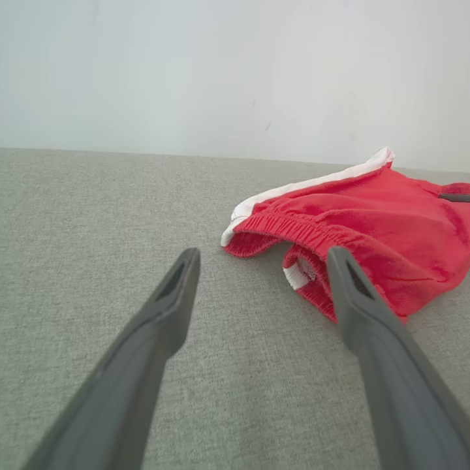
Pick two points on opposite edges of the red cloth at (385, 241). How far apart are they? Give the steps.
True span ≈ 13.1 cm
Edge pixels: (297, 183), (453, 286)
Span in pixels = √((453 − 297)² + (286 − 183)²) = 187 px
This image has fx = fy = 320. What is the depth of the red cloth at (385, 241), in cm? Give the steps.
Distance = focal length × true span / span in pixels = 320 × 13.1 / 187 = 22.4 cm
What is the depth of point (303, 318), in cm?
19.1
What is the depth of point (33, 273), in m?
0.187
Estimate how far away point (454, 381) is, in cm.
17.7
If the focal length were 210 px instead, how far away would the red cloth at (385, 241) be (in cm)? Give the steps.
Distance = focal length × true span / span in pixels = 210 × 13.1 / 187 = 14.7 cm
